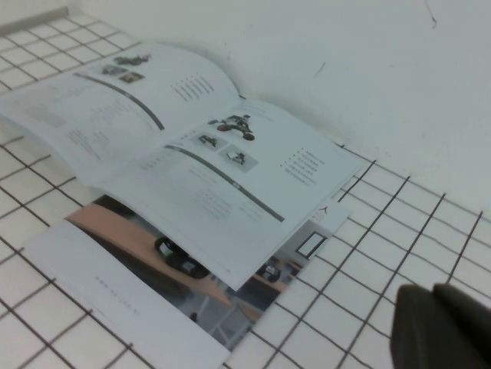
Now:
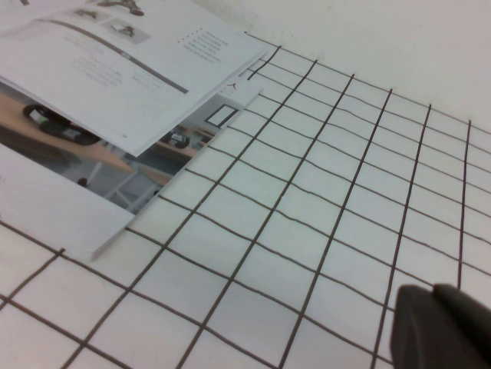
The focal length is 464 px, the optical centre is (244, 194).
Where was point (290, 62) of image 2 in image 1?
[382, 179]
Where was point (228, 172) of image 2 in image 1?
[311, 308]
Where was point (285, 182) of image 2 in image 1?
[362, 321]
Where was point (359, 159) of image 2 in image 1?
hidden
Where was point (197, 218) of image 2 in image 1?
[281, 357]
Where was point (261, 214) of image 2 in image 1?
[336, 357]
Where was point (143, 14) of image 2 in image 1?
[253, 138]
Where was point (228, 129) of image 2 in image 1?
[315, 259]
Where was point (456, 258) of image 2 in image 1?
out of view
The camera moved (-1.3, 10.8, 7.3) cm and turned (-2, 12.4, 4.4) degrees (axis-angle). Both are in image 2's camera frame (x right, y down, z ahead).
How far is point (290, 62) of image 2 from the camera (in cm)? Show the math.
Same point in image 1: (382, 179)
Lens distortion: small
Without the rotation = (382, 179) rotated by (2, -12.4, -4.4) degrees = (276, 157)
Parallax in y = 157 − 62 = 95 px
Pixels from centre = 157 − 194 = -37 px
Depth = (focal length × move down − pixels from centre × move ahead) ÷ parallax = (464 × 10.8 − (-37) × 7.3) ÷ 95 = (5011.2 − (-270.1)) ÷ 95 = 5281.3 ÷ 95 = 55.6 cm
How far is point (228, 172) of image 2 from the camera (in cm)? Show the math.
Same point in image 1: (311, 308)
Lens distortion: small
Without the rotation = (311, 308) rotated by (2, -12.4, -4.4) degrees = (218, 288)
Parallax in y = 288 − 172 = 116 px
Pixels from centre = 288 − 194 = 94 px
Depth = (focal length × move down − pixels from centre × move ahead) ÷ parallax = (464 × 10.8 − 94 × 7.3) ÷ 116 = (5011.2 − 686.2) ÷ 116 = 4325 ÷ 116 = 37.3 cm
